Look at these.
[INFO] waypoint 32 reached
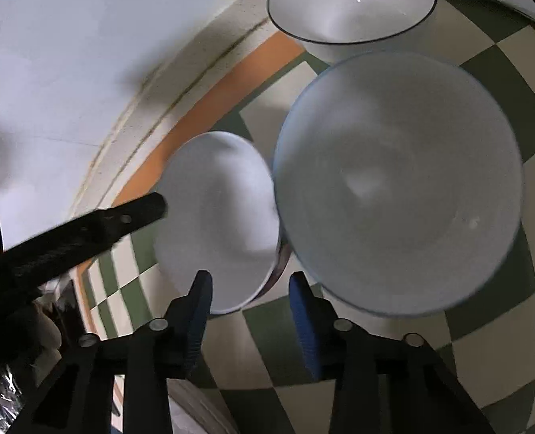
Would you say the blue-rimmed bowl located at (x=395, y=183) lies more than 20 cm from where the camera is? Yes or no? No.
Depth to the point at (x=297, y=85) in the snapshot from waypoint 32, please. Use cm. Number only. 17.9
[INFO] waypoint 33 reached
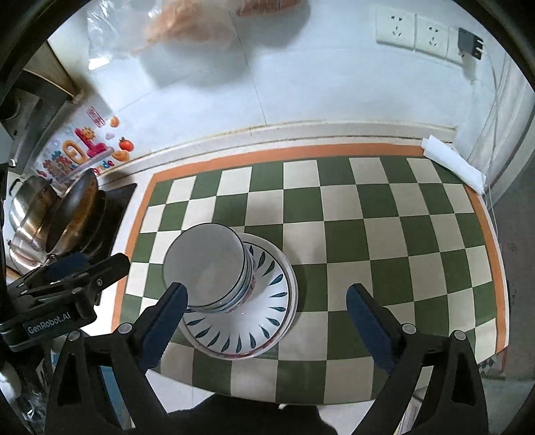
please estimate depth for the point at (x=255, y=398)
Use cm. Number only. 25.0
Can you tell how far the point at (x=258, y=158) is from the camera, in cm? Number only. 48.8
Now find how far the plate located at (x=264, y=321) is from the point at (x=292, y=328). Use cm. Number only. 4.9
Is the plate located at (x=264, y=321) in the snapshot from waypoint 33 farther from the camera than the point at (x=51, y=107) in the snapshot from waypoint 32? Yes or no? Yes.
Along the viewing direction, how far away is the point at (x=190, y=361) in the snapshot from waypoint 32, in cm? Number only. 7.1
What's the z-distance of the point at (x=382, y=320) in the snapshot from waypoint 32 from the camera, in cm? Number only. 14.6
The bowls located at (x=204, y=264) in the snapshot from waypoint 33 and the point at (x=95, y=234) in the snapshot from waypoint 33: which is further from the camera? point at (x=95, y=234) in the snapshot from waypoint 33
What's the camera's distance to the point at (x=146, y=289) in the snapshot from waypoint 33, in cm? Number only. 38.7
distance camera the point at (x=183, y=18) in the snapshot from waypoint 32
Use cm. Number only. 16.6
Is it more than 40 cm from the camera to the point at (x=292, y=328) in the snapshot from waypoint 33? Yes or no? No.
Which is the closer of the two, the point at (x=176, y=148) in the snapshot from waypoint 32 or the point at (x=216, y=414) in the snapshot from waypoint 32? point at (x=216, y=414) in the snapshot from waypoint 32
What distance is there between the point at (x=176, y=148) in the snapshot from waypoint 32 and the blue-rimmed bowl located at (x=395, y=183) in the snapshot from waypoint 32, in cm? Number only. 21.7
